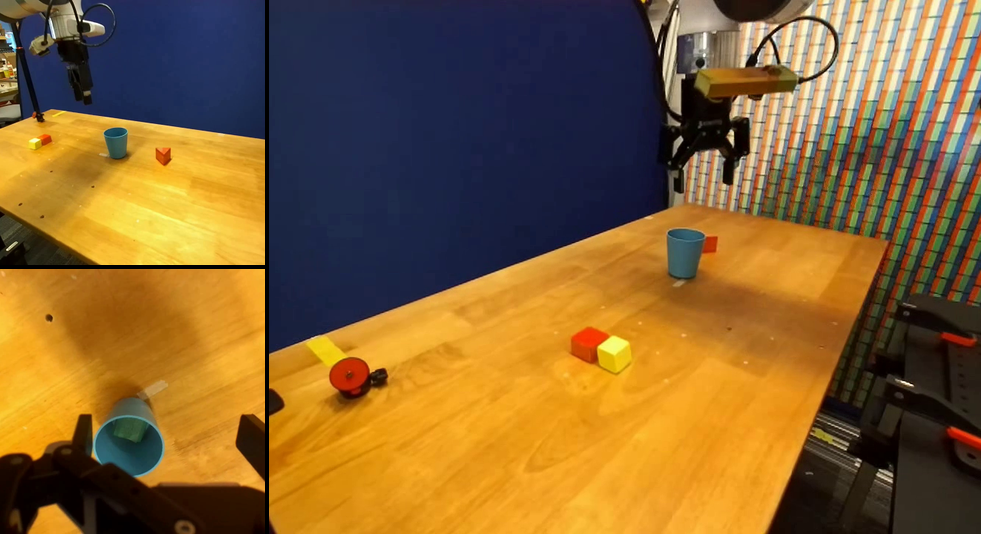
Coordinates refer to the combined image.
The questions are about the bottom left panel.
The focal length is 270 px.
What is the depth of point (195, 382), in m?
0.339
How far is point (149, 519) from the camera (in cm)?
7.0
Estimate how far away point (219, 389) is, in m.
0.339
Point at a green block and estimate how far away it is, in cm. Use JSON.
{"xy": [130, 429], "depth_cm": 34.4}
